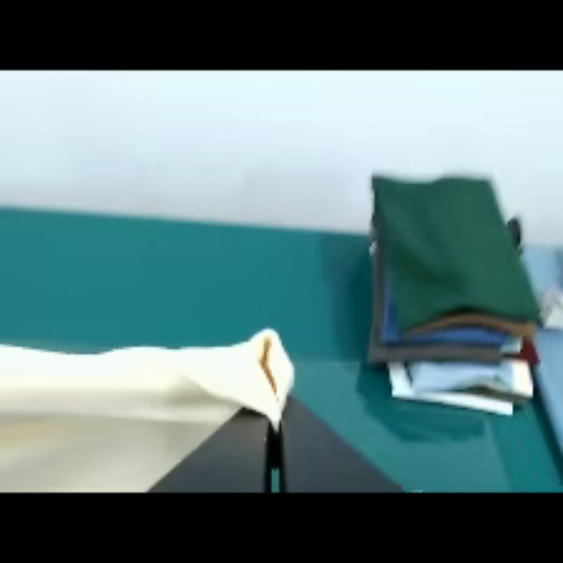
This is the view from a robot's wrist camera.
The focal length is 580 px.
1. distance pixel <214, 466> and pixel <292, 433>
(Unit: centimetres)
about 2.4 centimetres
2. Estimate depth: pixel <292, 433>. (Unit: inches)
about 5.1 inches
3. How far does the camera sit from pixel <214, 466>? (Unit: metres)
about 0.113 metres
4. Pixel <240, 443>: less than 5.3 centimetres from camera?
no
